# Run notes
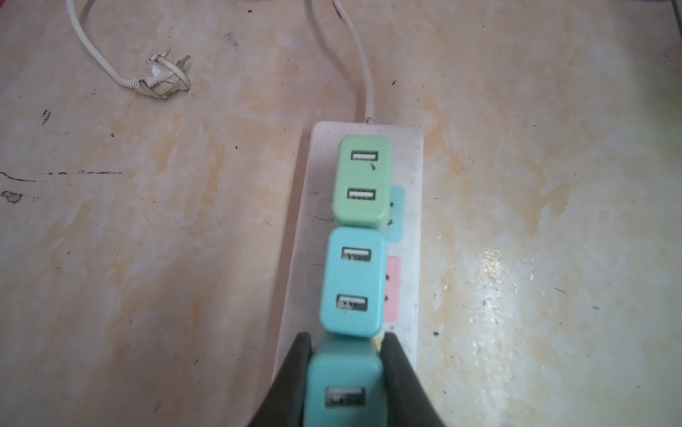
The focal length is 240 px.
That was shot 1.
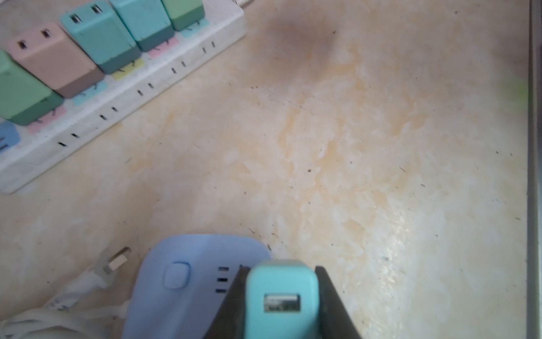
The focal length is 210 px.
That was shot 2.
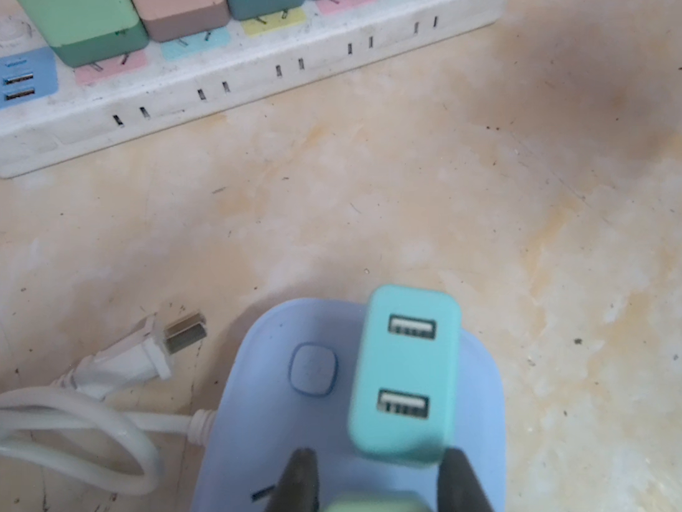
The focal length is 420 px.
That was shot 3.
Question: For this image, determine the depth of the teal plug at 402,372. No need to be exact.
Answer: approximately 106 millimetres

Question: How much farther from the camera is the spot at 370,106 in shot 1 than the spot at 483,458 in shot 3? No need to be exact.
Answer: 62 millimetres

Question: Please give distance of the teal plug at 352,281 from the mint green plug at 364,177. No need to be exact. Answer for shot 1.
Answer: approximately 42 millimetres

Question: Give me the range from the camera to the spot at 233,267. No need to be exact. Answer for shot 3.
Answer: approximately 202 millimetres

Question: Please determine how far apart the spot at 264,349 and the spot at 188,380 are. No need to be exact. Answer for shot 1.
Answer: approximately 54 millimetres

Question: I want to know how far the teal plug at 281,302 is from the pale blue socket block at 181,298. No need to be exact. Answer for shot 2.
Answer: approximately 108 millimetres

